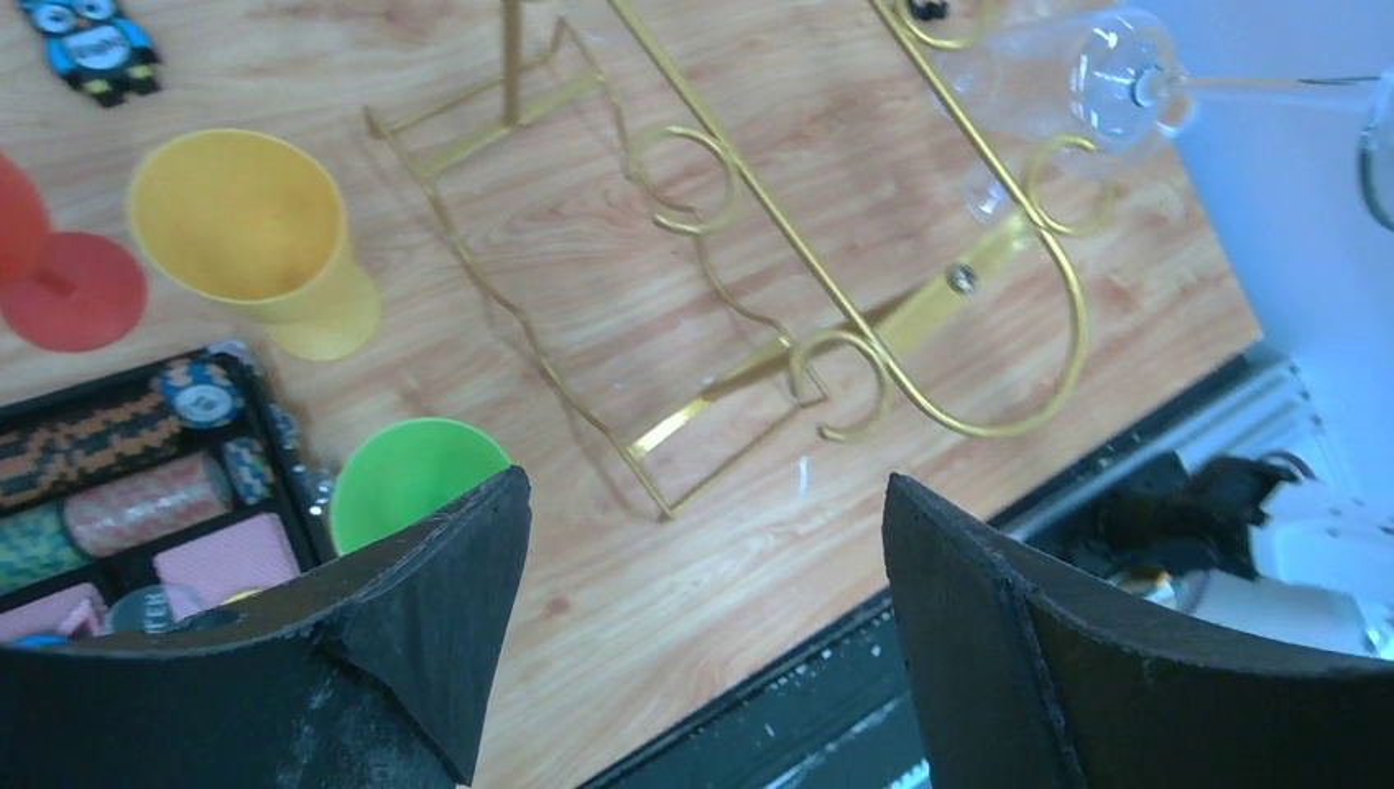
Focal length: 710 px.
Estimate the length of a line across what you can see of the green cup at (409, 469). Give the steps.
True size ≈ 7.4 cm
Edges: (329, 517), (477, 429)
Apparent size = √((477 − 329)² + (517 − 429)²) = 172 px
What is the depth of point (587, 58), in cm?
55.1
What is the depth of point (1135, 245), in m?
0.705
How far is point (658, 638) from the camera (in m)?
0.512
